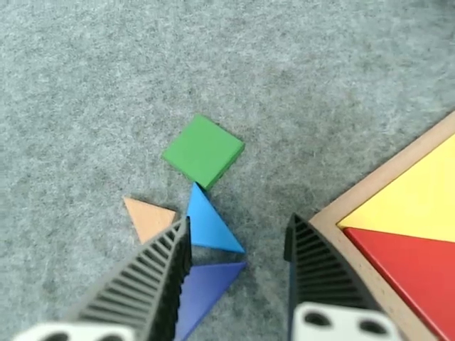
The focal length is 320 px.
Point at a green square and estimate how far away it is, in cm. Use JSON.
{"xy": [204, 150], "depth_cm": 18.5}
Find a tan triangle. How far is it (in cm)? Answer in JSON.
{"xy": [151, 219], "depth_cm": 17.4}
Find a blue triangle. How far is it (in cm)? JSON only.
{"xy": [210, 232], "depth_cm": 16.9}
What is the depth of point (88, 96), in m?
0.219
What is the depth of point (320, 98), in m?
0.195
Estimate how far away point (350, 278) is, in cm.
8.9
